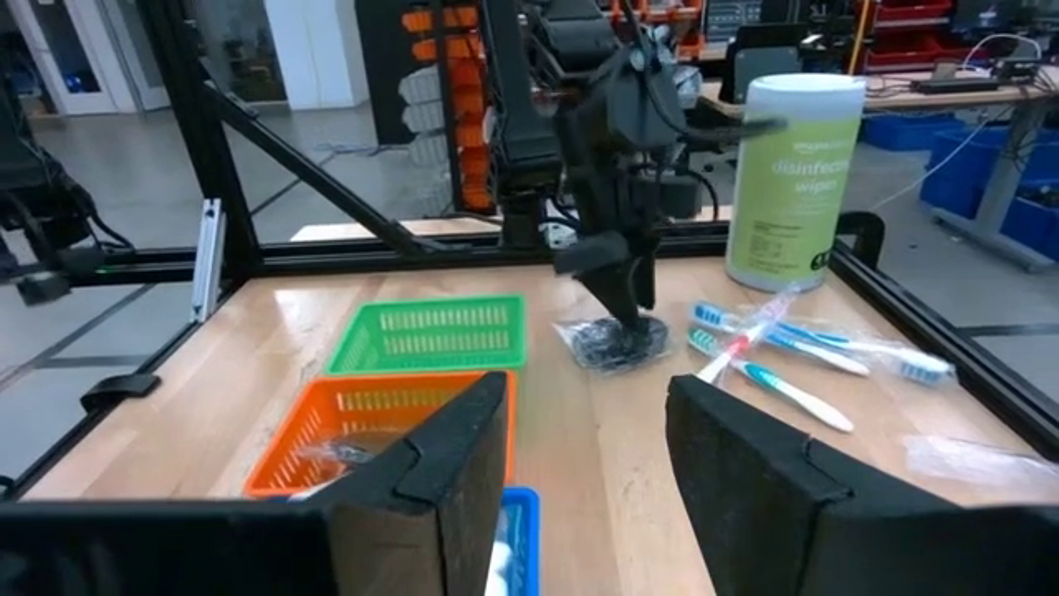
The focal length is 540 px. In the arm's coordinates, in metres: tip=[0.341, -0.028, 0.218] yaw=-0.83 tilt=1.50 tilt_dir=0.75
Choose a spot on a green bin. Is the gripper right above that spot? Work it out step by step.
Green bin: at (450, 333)
Where the gripper would land: below the image
Error right in the image: about -0.097 m
Error up in the image: about 0.357 m
Image right, in the arm's axes = (cos(yaw), sin(yaw)) = (cos(-0.83), sin(-0.83)) = (0.675, -0.738)
Image up, in the arm's axes = (-sin(yaw), cos(yaw)) = (0.738, 0.675)
Move = error right * image right + error up * image up = -0.097 * (0.675, -0.738) + 0.357 * (0.738, 0.675) = (0.198, 0.313) m
Target = tip + move = (0.341, -0.028) + (0.198, 0.313) = (0.539, 0.285) m
Distance to move = sqrt(0.198^2 + 0.313^2) = 0.370 m
Lined up (within 0.02 m)? 0.370 >= 0.02, so no
